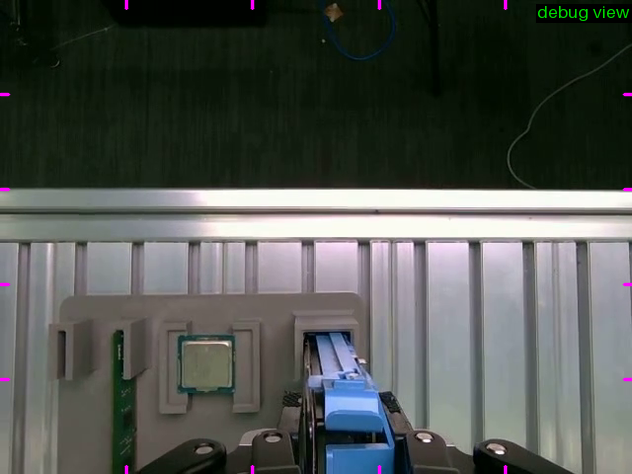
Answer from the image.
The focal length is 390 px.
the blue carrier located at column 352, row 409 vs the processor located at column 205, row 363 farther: processor
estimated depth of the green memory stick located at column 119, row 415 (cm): 23.9
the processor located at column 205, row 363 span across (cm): 3.6
